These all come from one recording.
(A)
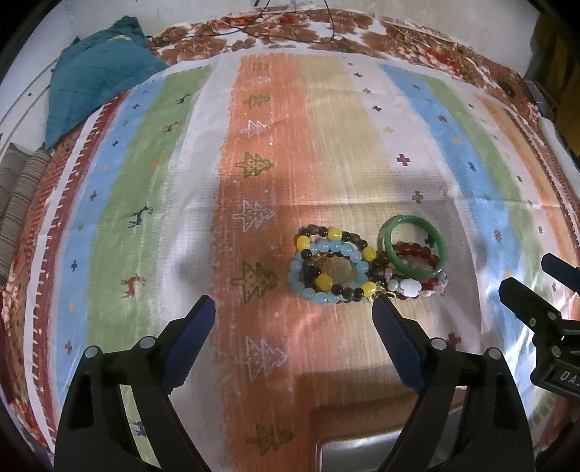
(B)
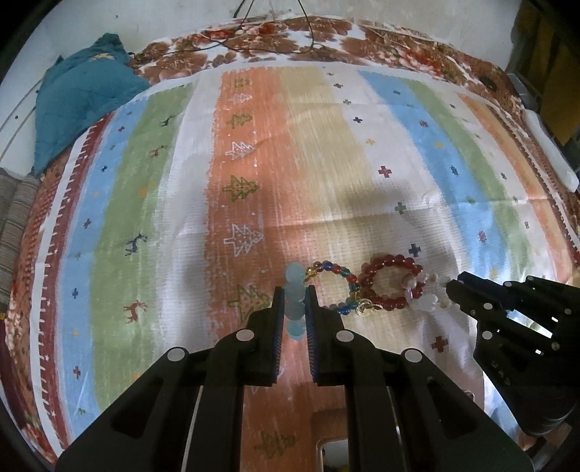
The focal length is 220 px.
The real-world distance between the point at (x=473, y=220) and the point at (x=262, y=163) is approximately thirty-one centimetres.
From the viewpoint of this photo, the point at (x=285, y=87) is thirty-five centimetres away.
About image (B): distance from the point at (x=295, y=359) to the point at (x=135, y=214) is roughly twenty-six centimetres
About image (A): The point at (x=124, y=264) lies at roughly twenty centimetres from the camera.
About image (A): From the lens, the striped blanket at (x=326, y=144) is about twenty-six centimetres away.
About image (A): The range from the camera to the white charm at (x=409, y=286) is eighteen centimetres.
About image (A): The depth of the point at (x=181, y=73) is thirty-five centimetres.
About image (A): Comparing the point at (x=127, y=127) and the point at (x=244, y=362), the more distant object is the point at (x=127, y=127).
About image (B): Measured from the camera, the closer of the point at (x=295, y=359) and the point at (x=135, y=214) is the point at (x=295, y=359).
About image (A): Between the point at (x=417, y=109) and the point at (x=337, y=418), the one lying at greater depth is the point at (x=417, y=109).
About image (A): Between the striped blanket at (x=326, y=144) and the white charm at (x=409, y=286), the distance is nineteen centimetres.
